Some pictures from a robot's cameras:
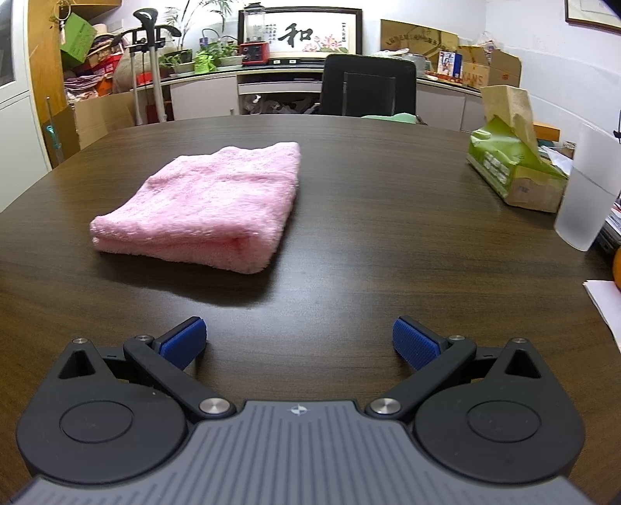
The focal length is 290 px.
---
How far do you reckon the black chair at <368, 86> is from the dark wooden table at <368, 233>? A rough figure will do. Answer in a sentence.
The real-world distance between the black chair at <368, 86> and the dark wooden table at <368, 233> is approximately 121 centimetres.

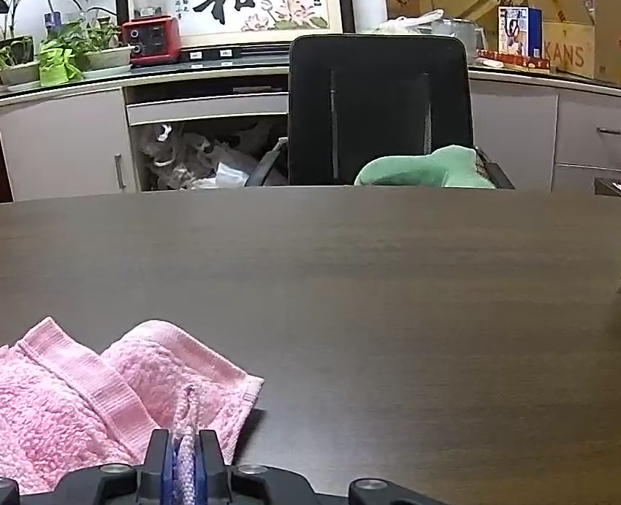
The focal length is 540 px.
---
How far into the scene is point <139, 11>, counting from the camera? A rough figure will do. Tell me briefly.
The z-distance from the camera to point <139, 11> is 167 centimetres.

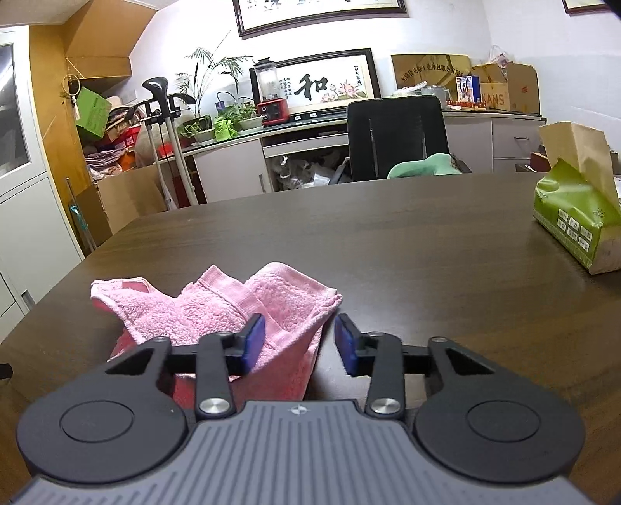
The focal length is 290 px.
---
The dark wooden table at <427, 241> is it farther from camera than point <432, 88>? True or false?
False

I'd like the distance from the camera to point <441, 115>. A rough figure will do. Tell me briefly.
The distance between the lens and point <441, 115> is 103 centimetres.

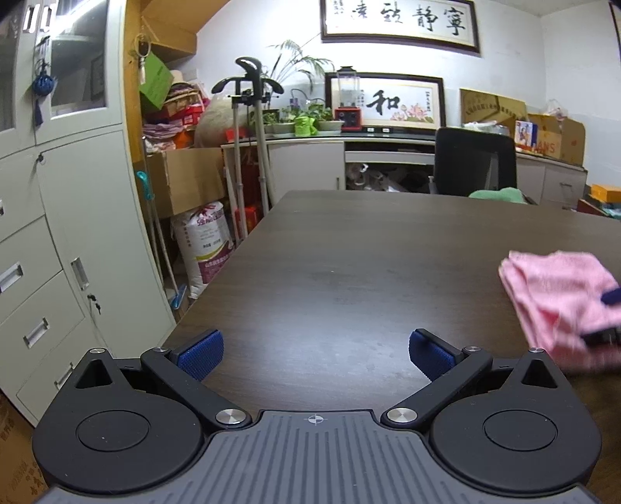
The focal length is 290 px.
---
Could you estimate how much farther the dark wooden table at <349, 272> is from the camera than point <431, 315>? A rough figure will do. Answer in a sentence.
Seen from the camera, the dark wooden table at <349, 272> lies further off than point <431, 315> by about 7 centimetres.

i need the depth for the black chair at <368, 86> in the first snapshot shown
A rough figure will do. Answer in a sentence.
The scene depth at the black chair at <368, 86> in the first snapshot shown is 113 centimetres.

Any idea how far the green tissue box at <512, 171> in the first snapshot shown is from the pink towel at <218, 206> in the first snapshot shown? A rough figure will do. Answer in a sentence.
Going straight from the green tissue box at <512, 171> in the first snapshot shown to the pink towel at <218, 206> in the first snapshot shown covers 31 centimetres.

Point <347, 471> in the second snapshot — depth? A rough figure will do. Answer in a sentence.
Along the camera's viewing axis, point <347, 471> in the second snapshot is 20 centimetres out.

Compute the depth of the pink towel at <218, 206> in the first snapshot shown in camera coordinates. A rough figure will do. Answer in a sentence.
The pink towel at <218, 206> in the first snapshot shown lies at roughly 20 centimetres from the camera.

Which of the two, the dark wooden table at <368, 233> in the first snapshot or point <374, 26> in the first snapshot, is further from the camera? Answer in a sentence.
For the dark wooden table at <368, 233> in the first snapshot versus point <374, 26> in the first snapshot, the deeper object is point <374, 26> in the first snapshot.

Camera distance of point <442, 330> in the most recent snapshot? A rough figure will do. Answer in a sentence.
The scene depth at point <442, 330> in the most recent snapshot is 22 centimetres.

